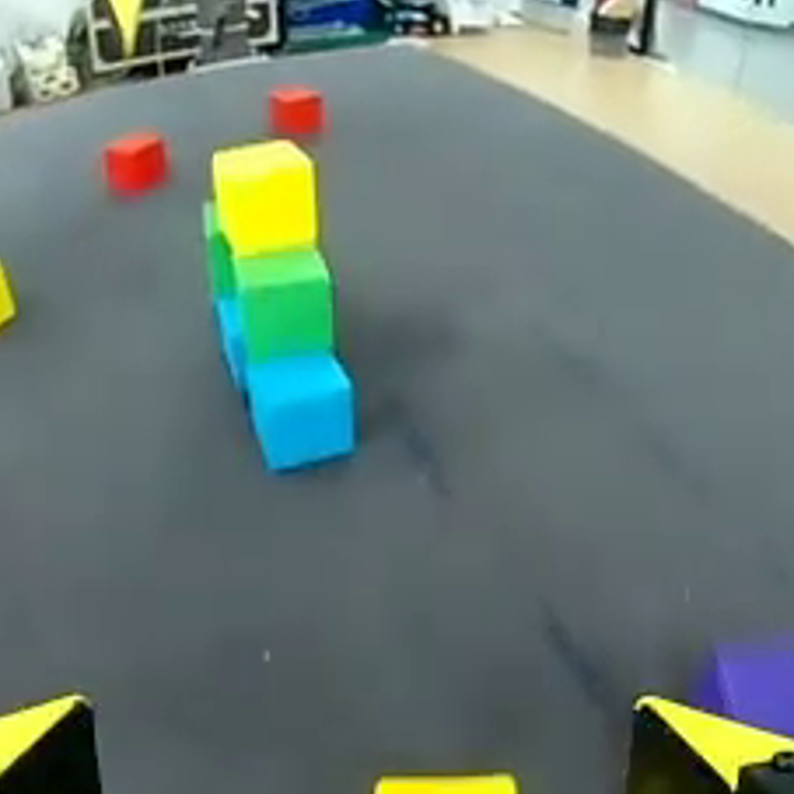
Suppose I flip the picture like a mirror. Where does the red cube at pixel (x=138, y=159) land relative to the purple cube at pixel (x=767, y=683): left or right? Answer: right
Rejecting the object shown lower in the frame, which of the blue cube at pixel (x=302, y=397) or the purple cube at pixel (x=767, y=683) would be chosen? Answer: the blue cube
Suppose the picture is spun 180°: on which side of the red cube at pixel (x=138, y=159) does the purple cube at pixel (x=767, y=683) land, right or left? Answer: left
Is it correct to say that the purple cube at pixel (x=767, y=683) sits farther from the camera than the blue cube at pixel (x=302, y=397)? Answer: no
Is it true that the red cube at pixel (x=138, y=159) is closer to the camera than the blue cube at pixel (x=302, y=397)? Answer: no
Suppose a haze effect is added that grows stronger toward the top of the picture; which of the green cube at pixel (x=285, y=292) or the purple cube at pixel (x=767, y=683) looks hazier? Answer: the green cube
